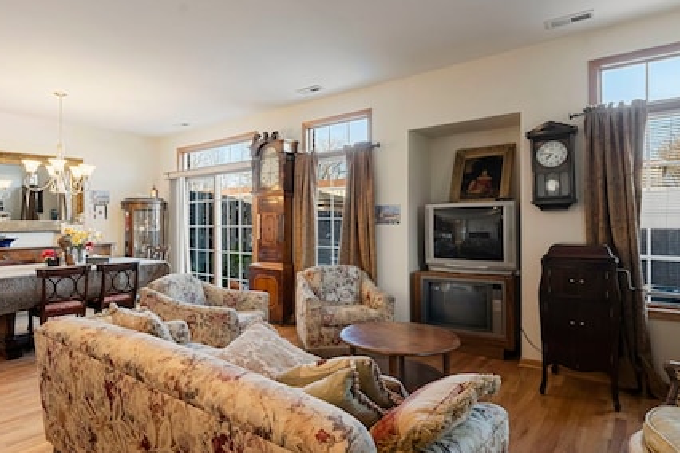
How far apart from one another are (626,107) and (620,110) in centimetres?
5

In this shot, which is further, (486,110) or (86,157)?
(86,157)

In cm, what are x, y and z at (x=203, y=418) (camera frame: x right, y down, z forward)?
(-42, 58, 125)

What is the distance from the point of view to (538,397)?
3168 mm

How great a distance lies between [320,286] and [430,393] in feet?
9.98

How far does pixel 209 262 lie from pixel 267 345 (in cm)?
500

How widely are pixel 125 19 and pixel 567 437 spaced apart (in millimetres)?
4083

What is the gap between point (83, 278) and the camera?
396 cm

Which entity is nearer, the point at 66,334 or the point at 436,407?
the point at 436,407

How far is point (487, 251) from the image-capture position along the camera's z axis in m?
4.13

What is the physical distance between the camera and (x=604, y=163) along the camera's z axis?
3409 mm

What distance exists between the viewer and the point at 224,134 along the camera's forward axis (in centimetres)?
617

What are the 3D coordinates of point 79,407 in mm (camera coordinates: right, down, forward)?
(-1194, 824, 1837)

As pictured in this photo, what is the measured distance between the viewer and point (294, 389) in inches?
46.5

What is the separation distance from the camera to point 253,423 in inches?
44.2

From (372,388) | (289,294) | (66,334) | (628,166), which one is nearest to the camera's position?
(372,388)

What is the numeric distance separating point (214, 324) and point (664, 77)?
3.85 meters

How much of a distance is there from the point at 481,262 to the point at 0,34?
4.56 m

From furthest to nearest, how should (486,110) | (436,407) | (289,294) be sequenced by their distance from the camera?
(289,294) → (486,110) → (436,407)

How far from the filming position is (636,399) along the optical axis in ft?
10.4

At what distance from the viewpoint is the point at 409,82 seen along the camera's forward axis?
177 inches

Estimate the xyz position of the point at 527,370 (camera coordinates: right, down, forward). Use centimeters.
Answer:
(159, 124, 374)

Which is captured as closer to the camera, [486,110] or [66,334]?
[66,334]
